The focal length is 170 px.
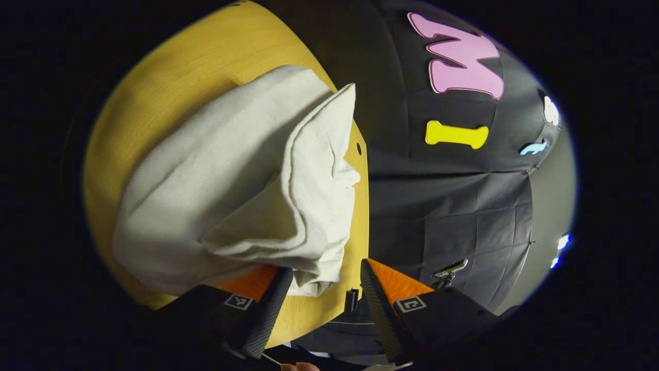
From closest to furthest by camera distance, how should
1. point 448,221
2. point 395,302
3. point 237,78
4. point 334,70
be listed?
1. point 395,302
2. point 237,78
3. point 334,70
4. point 448,221

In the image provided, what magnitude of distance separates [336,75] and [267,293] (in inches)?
18.86

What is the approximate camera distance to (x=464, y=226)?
84.0 centimetres

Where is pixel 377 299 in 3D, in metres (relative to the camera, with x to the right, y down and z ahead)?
(0.027, 0.070, 0.070)

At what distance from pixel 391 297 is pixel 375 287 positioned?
0.61 inches

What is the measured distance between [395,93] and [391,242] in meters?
0.907

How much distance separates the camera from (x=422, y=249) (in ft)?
2.901

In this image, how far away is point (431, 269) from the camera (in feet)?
2.779

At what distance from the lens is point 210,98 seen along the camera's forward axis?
11.3 centimetres

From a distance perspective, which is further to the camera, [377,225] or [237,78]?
[377,225]

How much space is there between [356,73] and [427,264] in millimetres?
1221

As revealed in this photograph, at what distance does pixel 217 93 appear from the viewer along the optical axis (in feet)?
0.389

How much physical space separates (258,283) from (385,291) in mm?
76

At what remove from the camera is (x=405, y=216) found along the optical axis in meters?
0.870

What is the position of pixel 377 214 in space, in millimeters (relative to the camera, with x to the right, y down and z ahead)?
(271, 165, 889)

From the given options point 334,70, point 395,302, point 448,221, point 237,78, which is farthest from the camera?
point 448,221

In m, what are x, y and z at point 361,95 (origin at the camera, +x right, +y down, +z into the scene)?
(0.088, -0.283, 0.371)

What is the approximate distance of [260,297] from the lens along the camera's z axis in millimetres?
64

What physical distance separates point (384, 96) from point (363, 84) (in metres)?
0.065

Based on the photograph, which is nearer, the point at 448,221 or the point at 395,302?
the point at 395,302

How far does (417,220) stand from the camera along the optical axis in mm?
898

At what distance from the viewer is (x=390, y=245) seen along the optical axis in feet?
3.013
